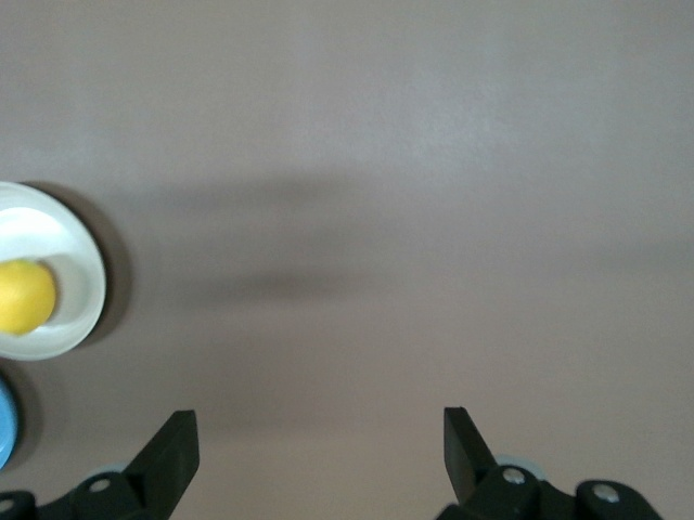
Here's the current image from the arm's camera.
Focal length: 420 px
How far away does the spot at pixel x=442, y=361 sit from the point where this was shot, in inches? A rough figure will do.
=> Roughly 19 in from the viewpoint.
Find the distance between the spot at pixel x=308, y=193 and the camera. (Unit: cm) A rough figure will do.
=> The spot at pixel x=308, y=193 sits about 44 cm away.
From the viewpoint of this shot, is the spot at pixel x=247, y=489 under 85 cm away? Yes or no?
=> Yes
